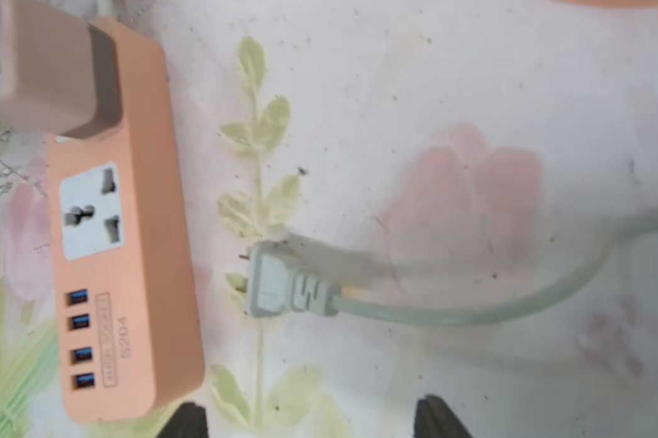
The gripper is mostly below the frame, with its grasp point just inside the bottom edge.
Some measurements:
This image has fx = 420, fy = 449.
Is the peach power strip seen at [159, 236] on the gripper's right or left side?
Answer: left
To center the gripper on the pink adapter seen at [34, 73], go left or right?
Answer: left
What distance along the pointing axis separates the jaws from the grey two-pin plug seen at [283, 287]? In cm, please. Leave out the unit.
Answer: 6.1
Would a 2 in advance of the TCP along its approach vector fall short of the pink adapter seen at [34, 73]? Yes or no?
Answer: Yes
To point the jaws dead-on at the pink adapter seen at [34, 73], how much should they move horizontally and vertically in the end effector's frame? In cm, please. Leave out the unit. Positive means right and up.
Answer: [-9.6, 5.3]
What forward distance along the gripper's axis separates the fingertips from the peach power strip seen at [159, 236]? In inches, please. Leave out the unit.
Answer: 3.5
